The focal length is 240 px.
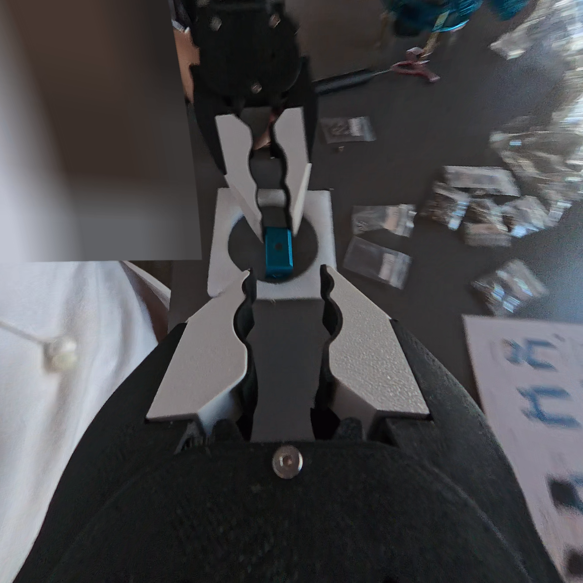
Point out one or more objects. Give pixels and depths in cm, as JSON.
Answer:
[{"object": "foam", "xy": [322, 214], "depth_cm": 25.7}]

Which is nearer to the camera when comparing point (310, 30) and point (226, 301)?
point (226, 301)

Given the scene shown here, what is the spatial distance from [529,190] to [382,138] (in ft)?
0.614

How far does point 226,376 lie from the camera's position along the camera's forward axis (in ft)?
0.238

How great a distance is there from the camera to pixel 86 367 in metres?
0.153

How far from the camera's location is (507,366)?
0.737 feet

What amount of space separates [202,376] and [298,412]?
5.99 inches

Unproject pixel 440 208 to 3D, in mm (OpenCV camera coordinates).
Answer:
(168, -93, 275)

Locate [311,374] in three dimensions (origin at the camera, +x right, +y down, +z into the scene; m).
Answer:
(0.018, 0.072, 0.212)

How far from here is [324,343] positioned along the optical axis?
8.71 inches

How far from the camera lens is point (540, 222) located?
0.281m

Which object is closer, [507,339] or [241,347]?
[241,347]

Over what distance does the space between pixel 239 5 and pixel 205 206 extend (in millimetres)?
150

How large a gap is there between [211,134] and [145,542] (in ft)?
0.726

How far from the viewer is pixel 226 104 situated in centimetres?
19.0

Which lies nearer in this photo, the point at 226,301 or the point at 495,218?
the point at 226,301

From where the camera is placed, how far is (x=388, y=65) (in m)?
0.356

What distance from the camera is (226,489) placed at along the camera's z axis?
46 millimetres
